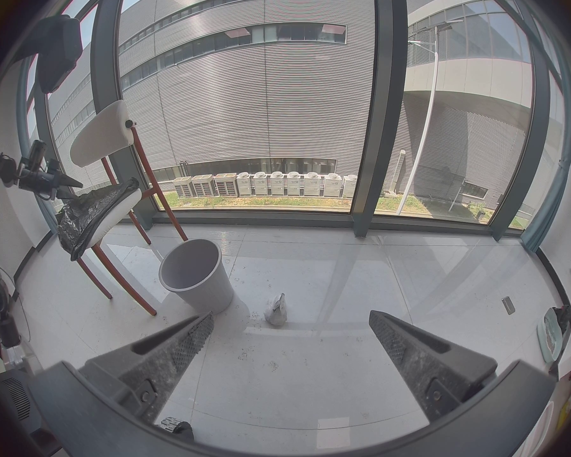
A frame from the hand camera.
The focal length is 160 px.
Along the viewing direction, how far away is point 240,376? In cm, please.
Maybe 42 centimetres.
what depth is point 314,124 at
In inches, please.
28 inches, roughly.
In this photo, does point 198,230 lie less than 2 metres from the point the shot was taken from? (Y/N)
Y
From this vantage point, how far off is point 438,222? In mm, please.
Roughly 927 millimetres.
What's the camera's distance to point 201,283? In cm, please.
44 centimetres, roughly.
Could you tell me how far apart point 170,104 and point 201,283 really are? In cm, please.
That's roughly 96 centimetres.
